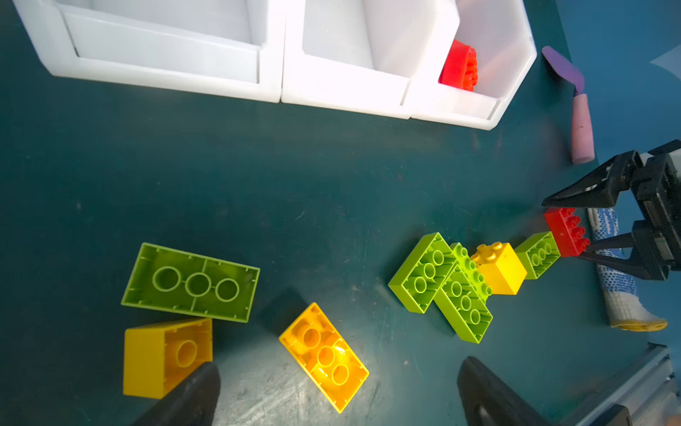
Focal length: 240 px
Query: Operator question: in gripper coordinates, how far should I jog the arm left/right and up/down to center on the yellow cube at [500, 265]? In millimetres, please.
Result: right by 163 mm; down by 42 mm
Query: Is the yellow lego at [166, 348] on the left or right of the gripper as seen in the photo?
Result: left
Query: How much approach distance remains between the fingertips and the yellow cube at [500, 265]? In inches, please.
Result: 5.2 in
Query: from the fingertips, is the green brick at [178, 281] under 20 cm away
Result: yep
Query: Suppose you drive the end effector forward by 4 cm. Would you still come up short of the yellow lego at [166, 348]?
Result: nope
